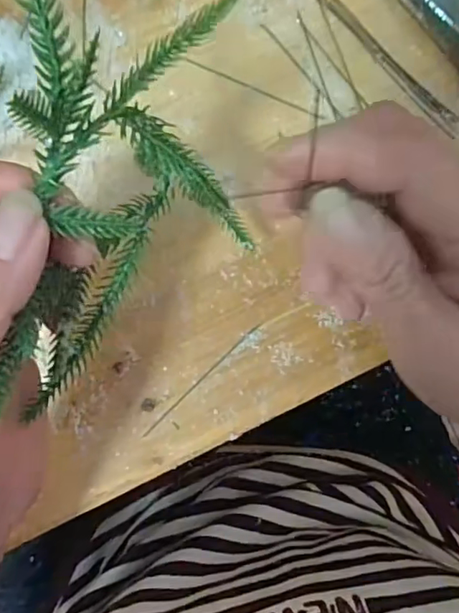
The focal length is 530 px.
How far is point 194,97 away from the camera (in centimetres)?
27.9

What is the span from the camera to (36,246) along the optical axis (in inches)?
5.82

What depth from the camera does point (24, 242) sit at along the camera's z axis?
14.6cm

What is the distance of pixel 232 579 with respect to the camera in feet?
0.874

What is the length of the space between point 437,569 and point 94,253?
0.211m

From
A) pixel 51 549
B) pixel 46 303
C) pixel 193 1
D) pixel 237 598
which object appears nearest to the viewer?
pixel 46 303

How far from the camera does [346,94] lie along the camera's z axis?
0.284 meters

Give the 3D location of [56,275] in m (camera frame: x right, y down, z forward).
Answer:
(-0.057, -0.010, 0.176)

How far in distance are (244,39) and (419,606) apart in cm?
28.1

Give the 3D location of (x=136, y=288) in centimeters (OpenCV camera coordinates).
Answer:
(-4.8, -1.0, 28.0)

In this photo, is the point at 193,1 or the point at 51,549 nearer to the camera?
the point at 193,1

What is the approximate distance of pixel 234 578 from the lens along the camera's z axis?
0.877 ft

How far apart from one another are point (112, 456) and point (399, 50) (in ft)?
0.879

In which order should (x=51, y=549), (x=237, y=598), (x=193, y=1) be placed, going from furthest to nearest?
(x=51, y=549) → (x=193, y=1) → (x=237, y=598)

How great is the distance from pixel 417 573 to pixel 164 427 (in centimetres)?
13.9

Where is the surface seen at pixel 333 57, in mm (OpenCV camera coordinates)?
(57, -137, 283)

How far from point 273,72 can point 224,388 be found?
173 mm

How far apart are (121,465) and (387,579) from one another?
0.456ft

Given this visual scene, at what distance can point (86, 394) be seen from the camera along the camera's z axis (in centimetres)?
28.0

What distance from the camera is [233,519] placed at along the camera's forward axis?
31.7 cm

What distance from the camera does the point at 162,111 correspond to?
27.5cm

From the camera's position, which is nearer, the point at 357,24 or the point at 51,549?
the point at 357,24

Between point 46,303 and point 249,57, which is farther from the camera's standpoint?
point 249,57
